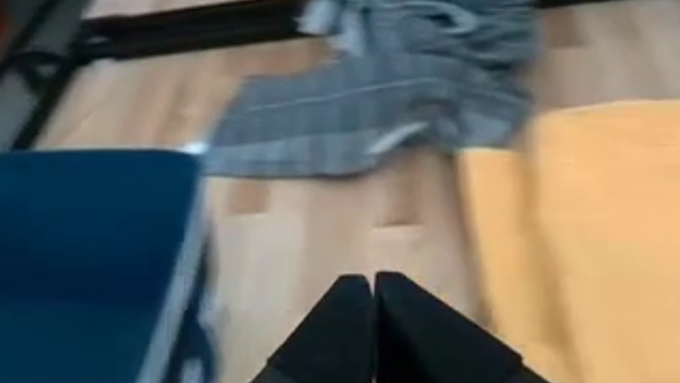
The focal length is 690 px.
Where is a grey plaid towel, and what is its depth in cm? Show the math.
Location: (418, 84)
Edges: (238, 94), (521, 64)
Apparent span = √((521 − 238)² + (94 − 64)²) = 285 px
Real span ≈ 26.1 cm
Distance from the camera = focal length × real span / apparent span = 690 × 26.1 / 285 = 63.2 cm
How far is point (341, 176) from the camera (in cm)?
61.2
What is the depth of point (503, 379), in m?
0.070
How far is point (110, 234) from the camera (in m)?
0.509
